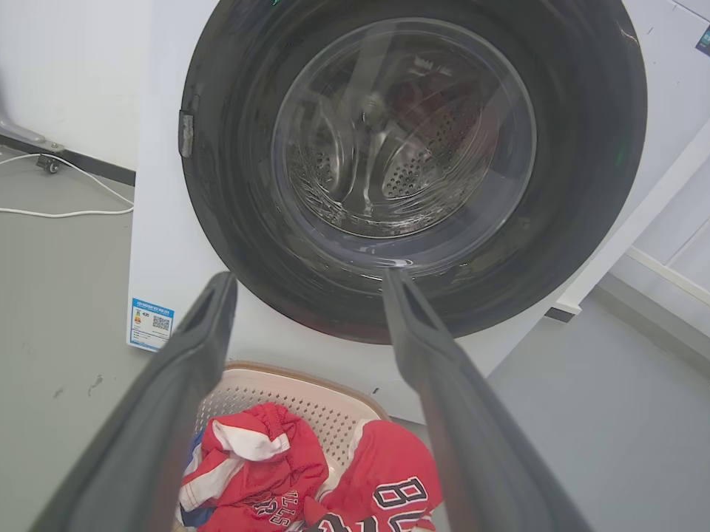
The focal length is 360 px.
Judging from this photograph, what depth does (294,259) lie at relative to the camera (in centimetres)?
48.1

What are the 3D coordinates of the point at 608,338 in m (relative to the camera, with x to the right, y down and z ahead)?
(0.938, 0.271, 1.408)

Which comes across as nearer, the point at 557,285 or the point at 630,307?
the point at 557,285

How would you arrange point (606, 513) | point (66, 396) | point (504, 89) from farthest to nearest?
point (606, 513) → point (66, 396) → point (504, 89)

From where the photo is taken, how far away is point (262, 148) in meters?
0.422

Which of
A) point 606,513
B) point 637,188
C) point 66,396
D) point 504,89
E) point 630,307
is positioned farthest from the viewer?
point 630,307

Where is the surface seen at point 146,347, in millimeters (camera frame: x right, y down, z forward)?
(-371, 146, 618)

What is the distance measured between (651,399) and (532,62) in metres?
1.280

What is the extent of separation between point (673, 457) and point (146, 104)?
1423mm

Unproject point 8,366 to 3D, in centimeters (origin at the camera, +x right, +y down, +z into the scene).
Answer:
(-56.3, 16.5, 53.2)

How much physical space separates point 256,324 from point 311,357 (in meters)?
0.113

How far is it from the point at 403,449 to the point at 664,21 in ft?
1.782

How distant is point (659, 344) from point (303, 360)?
1602 millimetres

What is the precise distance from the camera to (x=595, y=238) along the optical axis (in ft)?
1.412

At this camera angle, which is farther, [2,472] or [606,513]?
[606,513]

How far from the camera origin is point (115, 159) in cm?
103.0

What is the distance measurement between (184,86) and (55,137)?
38.17 inches

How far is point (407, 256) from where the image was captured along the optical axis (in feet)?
1.729

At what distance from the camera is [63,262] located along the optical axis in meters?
0.741

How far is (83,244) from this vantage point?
0.804 meters

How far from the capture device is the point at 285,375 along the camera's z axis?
0.551 meters

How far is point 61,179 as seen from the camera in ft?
3.155

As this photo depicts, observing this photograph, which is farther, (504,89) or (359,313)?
(359,313)
